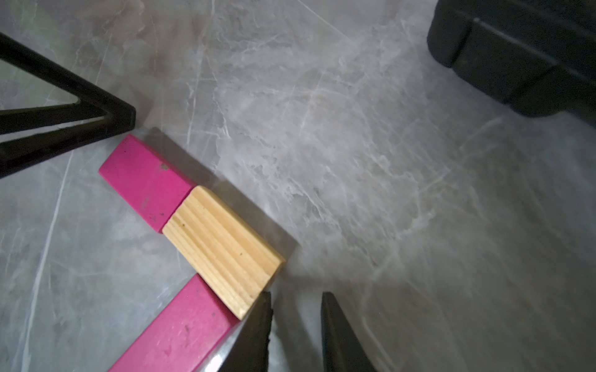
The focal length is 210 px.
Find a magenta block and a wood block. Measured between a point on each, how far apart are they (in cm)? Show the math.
Magenta block: pixel (151, 185), depth: about 11.6 cm
Wood block: pixel (230, 256), depth: about 9.9 cm
Gap across the image: about 5.8 cm
Depth gap = 11.6 - 9.9 = 1.7 cm
Distance = sqrt(gap across the image^2 + depth gap^2) = sqrt(5.8^2 + 1.7^2) = 6.0 cm
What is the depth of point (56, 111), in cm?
13.5
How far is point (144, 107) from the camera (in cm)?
15.3
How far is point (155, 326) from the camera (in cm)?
9.6
